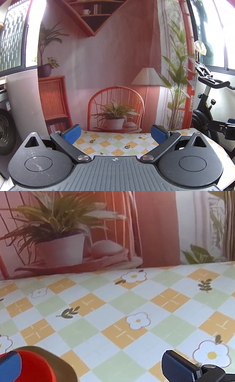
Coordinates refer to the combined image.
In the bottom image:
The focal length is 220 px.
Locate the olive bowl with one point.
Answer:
(66,375)

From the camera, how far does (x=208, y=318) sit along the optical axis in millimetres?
348

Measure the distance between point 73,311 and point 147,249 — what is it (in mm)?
302

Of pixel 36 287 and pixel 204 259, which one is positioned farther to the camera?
pixel 204 259

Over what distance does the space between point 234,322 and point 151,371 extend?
16.3cm

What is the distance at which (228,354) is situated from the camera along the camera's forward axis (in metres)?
0.281

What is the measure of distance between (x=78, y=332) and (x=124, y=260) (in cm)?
31.4

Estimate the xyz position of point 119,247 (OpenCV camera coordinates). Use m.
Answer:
(0.005, -0.107, 0.613)

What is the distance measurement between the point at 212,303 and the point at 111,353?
0.658ft

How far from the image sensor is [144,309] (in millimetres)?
393

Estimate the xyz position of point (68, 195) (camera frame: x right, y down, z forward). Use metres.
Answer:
(-0.115, -0.226, 0.509)

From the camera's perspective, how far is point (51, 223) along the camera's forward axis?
0.552 metres

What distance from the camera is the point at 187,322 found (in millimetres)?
349

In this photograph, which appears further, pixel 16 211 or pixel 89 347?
pixel 16 211

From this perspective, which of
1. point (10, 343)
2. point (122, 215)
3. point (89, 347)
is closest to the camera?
point (89, 347)

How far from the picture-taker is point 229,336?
0.307m

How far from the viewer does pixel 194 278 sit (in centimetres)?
44.8

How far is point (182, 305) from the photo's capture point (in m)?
0.385
